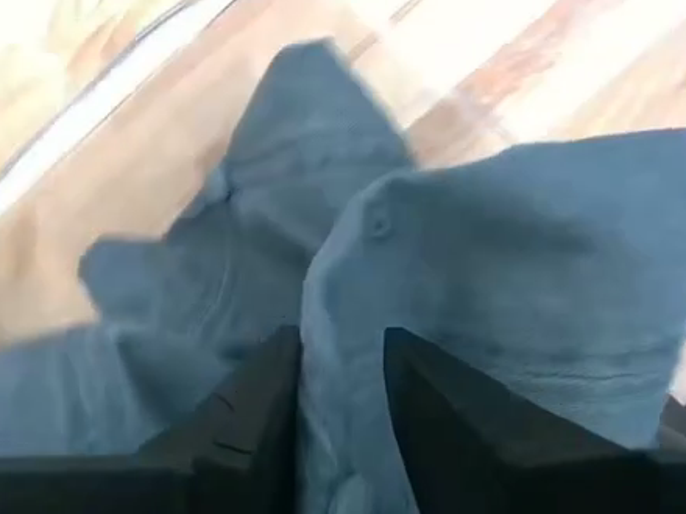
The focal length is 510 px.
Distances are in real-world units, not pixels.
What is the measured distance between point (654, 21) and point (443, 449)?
0.879ft

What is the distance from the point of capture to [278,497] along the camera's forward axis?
2.79 inches

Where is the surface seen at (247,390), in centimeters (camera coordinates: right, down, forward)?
(-1.4, 2.0, 7.4)

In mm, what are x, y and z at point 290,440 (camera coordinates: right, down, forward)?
(-9, 30, 82)

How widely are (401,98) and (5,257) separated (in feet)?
0.70

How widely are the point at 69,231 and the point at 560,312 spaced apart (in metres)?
0.22

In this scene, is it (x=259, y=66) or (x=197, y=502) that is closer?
(x=197, y=502)

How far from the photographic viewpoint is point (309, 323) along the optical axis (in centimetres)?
8.7

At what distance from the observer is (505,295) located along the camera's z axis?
112 mm

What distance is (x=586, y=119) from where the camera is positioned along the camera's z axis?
0.836 feet

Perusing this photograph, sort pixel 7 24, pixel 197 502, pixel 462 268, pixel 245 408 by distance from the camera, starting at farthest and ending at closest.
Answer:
pixel 7 24
pixel 462 268
pixel 245 408
pixel 197 502

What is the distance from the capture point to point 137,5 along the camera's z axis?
245 mm

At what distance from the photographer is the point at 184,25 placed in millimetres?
246

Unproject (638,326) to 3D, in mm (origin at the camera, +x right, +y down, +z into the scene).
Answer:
(62, 15, 114)

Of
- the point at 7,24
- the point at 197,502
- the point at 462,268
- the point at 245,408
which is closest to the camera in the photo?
the point at 197,502

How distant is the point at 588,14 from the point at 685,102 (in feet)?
0.20

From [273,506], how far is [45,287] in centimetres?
22.1

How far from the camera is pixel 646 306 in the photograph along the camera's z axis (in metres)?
0.11

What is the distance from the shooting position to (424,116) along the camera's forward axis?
251 millimetres

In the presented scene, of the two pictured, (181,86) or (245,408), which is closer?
(245,408)

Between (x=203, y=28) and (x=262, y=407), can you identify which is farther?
(x=203, y=28)

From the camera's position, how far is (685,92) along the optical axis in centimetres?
25.7

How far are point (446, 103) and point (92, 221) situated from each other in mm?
185
